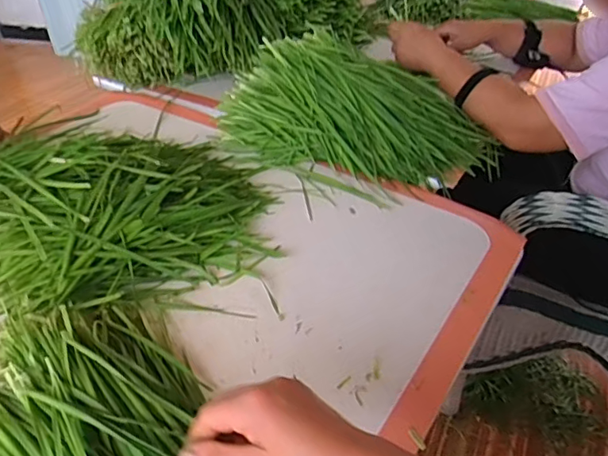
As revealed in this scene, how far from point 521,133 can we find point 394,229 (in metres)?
0.382

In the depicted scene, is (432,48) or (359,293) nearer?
(359,293)

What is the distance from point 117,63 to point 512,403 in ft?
3.835

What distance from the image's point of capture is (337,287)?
596 millimetres

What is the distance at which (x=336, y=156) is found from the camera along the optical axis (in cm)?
76.6

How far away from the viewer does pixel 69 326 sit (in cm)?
49.4

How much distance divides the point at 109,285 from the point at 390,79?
1.721 feet

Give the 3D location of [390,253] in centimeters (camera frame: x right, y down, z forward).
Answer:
(10.5, 3.0, 63.8)

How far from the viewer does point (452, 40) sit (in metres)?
1.117

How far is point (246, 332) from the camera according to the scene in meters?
0.550

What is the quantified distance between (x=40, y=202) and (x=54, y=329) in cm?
16.9

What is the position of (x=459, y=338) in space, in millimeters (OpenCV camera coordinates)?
(162, 115, 542)

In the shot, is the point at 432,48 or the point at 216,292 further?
the point at 432,48

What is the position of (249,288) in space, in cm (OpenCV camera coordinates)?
(-6.2, 6.9, 59.3)

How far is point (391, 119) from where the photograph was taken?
0.779 m

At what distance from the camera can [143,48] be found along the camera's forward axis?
37.95 inches

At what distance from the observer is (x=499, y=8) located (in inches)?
53.65

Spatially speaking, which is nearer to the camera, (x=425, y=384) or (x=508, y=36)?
(x=425, y=384)

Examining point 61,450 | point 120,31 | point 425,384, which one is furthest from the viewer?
point 120,31

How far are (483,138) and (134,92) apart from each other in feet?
2.138

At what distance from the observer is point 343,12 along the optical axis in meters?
1.134

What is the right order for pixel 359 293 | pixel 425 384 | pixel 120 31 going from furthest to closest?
pixel 120 31 → pixel 359 293 → pixel 425 384

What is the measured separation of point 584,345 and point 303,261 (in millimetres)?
730
